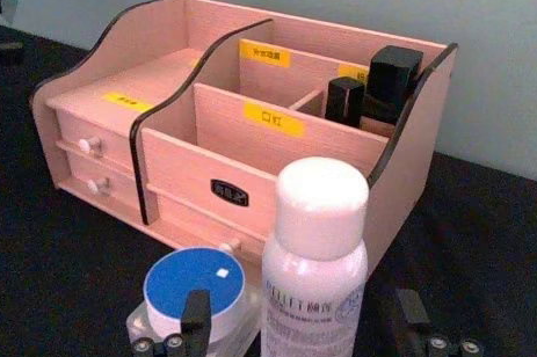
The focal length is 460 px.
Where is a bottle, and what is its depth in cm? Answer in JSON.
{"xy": [313, 270], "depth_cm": 17.1}
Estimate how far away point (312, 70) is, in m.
0.357
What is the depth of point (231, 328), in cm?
23.9
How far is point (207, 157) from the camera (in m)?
0.291
